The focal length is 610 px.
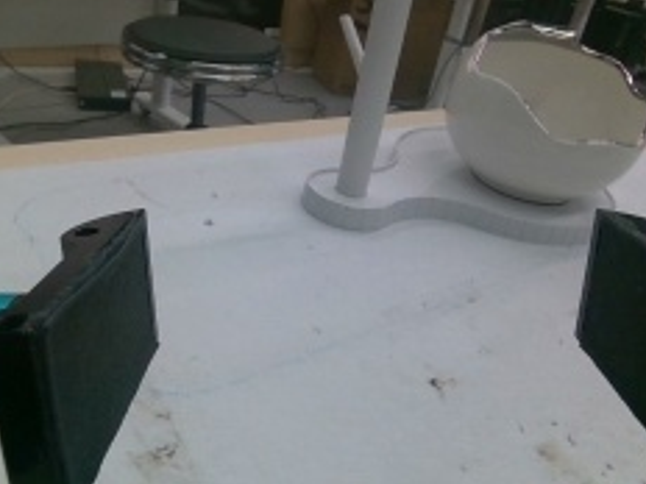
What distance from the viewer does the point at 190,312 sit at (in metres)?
0.272

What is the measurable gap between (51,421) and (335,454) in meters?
0.165

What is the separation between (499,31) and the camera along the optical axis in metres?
0.421

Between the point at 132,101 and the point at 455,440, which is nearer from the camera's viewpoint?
the point at 455,440

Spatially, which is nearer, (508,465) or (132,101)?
(508,465)

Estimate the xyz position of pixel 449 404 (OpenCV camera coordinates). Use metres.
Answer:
(0.053, 0.068, 0.253)

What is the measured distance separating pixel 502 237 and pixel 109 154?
0.262 m

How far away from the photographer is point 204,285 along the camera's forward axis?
0.954 feet

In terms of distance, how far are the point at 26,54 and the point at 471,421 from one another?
7.858 feet

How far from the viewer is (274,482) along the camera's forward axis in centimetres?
20.4

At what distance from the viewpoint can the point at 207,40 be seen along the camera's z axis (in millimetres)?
1156

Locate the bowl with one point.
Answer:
[555,118]

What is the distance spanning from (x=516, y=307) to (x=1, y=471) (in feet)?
0.824

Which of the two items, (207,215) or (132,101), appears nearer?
(207,215)

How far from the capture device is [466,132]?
395 mm

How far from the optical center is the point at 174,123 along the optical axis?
199.6 cm

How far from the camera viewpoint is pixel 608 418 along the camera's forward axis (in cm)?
26.4

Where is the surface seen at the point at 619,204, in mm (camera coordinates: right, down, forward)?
(238, -30, 487)
